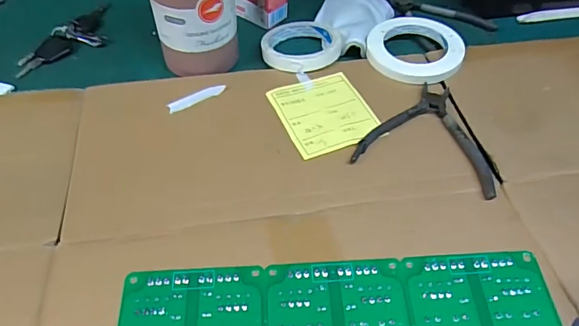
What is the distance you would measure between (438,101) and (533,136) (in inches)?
3.93

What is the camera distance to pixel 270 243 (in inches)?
14.62

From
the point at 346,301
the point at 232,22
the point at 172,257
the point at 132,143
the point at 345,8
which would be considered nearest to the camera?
the point at 346,301

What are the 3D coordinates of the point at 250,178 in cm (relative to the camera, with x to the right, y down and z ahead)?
(-3.7, 1.4, 41.5)

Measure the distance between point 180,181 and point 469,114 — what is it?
1.005ft

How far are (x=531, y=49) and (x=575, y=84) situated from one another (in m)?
0.07

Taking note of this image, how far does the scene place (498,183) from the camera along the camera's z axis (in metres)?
0.41

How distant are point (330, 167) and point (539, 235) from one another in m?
0.19

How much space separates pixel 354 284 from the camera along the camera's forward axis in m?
0.22

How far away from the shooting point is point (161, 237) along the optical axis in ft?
1.23

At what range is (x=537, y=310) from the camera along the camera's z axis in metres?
0.21

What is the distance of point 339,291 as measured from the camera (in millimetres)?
221

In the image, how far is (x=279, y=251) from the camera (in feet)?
1.20

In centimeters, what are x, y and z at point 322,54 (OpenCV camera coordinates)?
(3.8, -12.5, 51.3)

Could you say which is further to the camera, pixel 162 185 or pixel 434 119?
pixel 434 119

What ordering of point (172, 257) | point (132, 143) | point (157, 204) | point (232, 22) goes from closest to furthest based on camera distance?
point (172, 257) → point (157, 204) → point (132, 143) → point (232, 22)

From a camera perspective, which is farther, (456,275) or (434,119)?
(434,119)

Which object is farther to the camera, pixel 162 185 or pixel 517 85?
pixel 517 85

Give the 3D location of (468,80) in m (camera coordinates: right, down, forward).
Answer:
(0.204, -0.093, 0.505)

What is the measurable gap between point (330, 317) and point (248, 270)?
0.05 m

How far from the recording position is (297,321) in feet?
0.70

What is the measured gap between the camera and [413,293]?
0.723 ft

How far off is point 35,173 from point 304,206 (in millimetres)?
250
